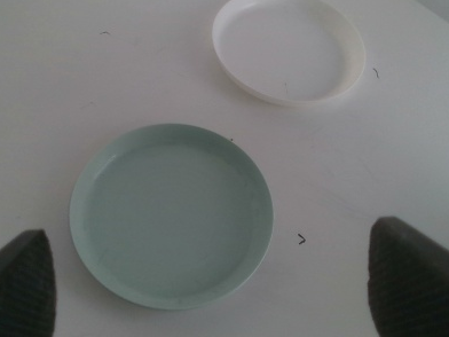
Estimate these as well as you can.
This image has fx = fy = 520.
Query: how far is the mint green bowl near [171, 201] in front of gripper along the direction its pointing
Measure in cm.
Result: The mint green bowl near [171, 201]: 36.5 cm.
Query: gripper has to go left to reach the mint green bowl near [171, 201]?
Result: Yes.
